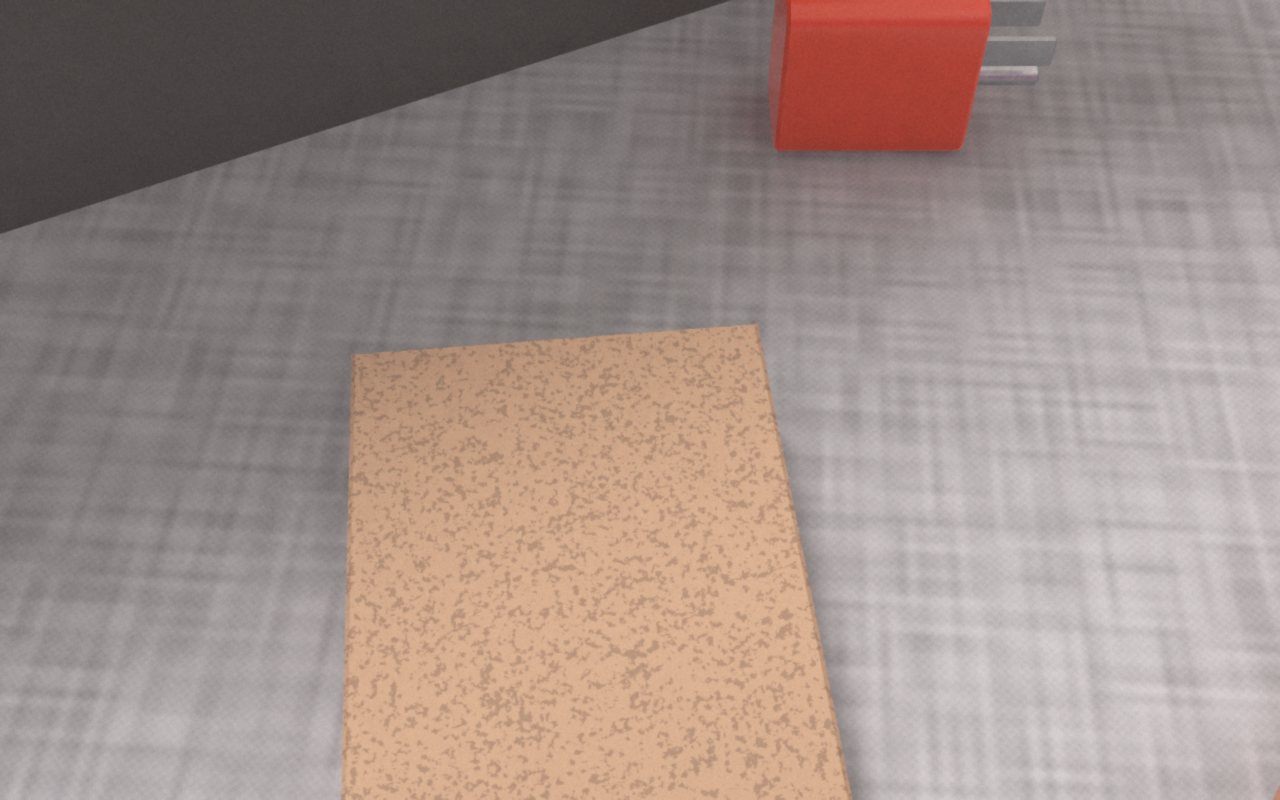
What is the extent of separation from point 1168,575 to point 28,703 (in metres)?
0.189

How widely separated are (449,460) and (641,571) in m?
0.037

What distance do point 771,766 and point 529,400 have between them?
2.89 inches

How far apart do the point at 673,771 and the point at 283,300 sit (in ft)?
0.440

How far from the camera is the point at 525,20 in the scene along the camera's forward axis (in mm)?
326

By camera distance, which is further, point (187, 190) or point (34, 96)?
point (187, 190)

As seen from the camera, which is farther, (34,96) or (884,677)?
(34,96)

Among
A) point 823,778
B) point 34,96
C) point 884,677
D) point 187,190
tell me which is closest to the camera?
point 823,778

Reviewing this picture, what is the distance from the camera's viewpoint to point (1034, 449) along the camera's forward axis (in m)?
0.269

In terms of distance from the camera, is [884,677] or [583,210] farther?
[583,210]

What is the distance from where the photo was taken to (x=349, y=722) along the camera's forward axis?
20.9 cm

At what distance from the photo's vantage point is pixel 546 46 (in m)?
0.334

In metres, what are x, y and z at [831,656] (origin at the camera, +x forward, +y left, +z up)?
(0.243, -0.031, -0.042)

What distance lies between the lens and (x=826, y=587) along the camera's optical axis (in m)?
0.251

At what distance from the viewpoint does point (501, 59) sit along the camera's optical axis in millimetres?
330

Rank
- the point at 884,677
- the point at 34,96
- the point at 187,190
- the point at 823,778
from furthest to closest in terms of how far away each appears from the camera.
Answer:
the point at 187,190 > the point at 34,96 > the point at 884,677 > the point at 823,778

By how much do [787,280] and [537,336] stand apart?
5.1 centimetres

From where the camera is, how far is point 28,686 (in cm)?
24.0

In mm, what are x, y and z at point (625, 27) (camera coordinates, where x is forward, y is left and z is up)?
(341, 3, 85)

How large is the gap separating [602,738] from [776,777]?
2.5 cm

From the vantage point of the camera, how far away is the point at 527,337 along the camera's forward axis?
11.24 inches

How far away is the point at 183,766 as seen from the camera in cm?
23.1

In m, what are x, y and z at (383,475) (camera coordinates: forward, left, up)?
(0.235, 0.040, -0.012)
